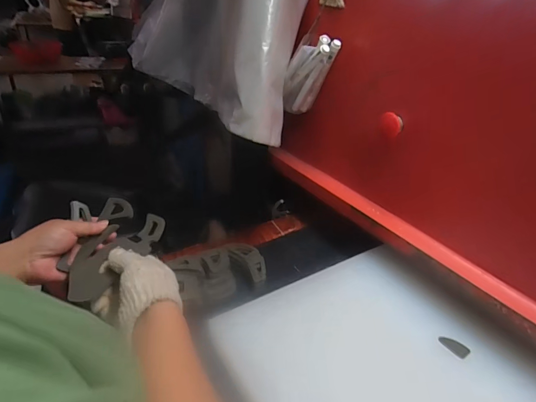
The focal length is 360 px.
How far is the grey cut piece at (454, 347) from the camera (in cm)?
47.2
